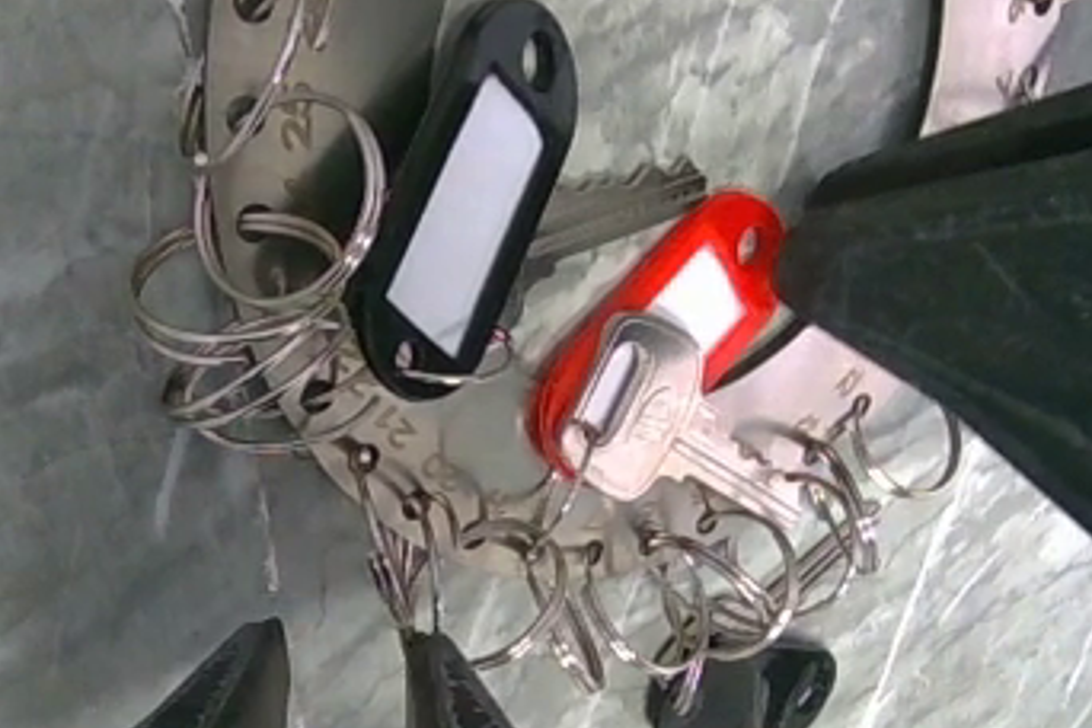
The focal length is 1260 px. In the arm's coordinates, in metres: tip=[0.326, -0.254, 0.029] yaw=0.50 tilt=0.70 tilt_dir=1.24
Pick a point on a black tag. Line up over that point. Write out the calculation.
Black tag: pixel (477, 177)
Where the gripper would land: (280, 594)
Gap right in the picture ≈ 0.021 m
Gap up in the picture ≈ 0.053 m
Picture right, in the arm's axes = (cos(yaw), sin(yaw)) = (cos(0.50), sin(0.50)) = (0.878, 0.479)
Picture up, in the arm's axes = (-sin(yaw), cos(yaw)) = (-0.479, 0.878)
Move = gap right · picture right + gap up · picture up = 0.021 · (0.878, 0.479) + 0.053 · (-0.479, 0.878) = (-0.007, 0.057) m
Goal = tip + move = (0.326, -0.254) + (-0.007, 0.057) = (0.319, -0.197) m
Distance to move = √((-0.007)² + 0.057²) = 0.057 m
Lined up before moving (within 0.02 m)? 0.057 ≥ 0.02, so no
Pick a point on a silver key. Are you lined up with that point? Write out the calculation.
Silver key: pixel (640, 429)
Where the gripper would land: (280, 594)
Gap right in the picture ≈ 0.052 m
Gap up in the picture ≈ 0.015 m
Picture right, in the arm's axes = (cos(yaw), sin(yaw)) = (cos(0.50), sin(0.50)) = (0.878, 0.479)
Picture up, in the arm's axes = (-sin(yaw), cos(yaw)) = (-0.479, 0.878)
Move = gap right · picture right + gap up · picture up = 0.052 · (0.878, 0.479) + 0.015 · (-0.479, 0.878) = (0.038, 0.038) m
Goal = tip + move = (0.326, -0.254) + (0.038, 0.038) = (0.364, -0.216) m
Distance to move = √(0.038² + 0.038²) = 0.054 m
Lined up (within 0.02 m)? 0.054 ≥ 0.02, so no
